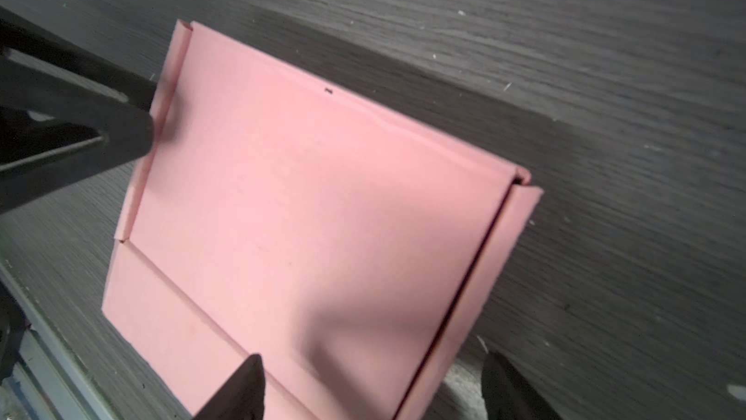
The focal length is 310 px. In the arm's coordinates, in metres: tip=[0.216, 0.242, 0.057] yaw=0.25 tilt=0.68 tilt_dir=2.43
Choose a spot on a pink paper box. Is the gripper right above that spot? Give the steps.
Pink paper box: pixel (317, 232)
Spot straight below the gripper: (378, 361)
Gap right in the picture: about -0.022 m
Gap up in the picture: about 0.038 m
Picture right, in the arm's axes = (cos(yaw), sin(yaw)) = (cos(0.25), sin(0.25)) = (0.969, 0.247)
Picture up, in the arm's axes = (-sin(yaw), cos(yaw)) = (-0.247, 0.969)
Move = gap right * picture right + gap up * picture up = -0.022 * (0.969, 0.247) + 0.038 * (-0.247, 0.969) = (-0.031, 0.031) m
Goal = tip + move = (0.216, 0.242) + (-0.031, 0.031) = (0.185, 0.273) m
Length of the move = sqrt((-0.031)^2 + 0.031^2) = 0.044 m
Lined up (within 0.02 m)? 0.044 >= 0.02, so no
